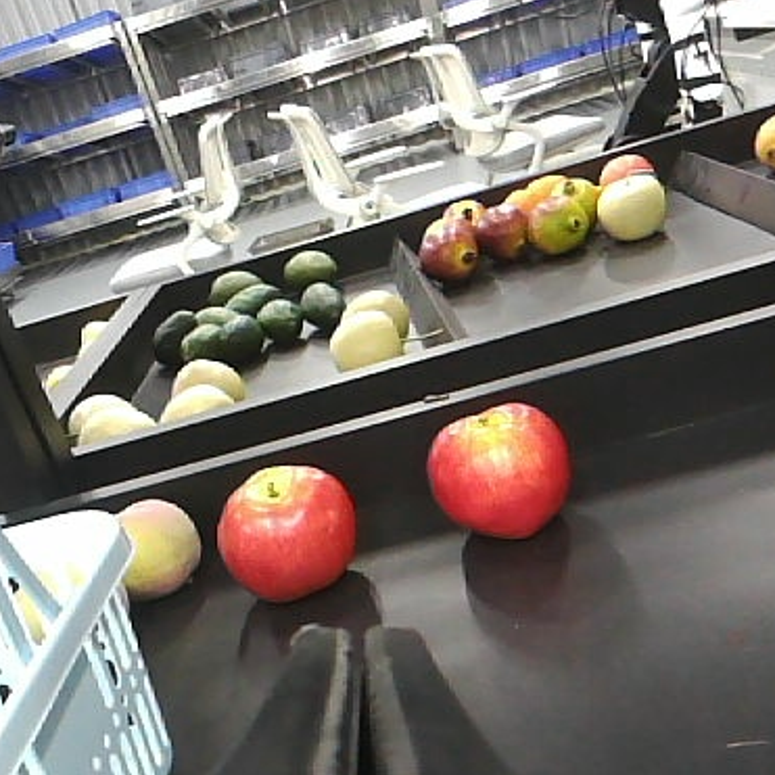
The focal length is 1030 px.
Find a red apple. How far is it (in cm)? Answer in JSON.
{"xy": [287, 521], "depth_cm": 69.4}
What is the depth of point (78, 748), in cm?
47.0
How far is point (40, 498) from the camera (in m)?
0.883
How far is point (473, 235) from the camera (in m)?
1.381
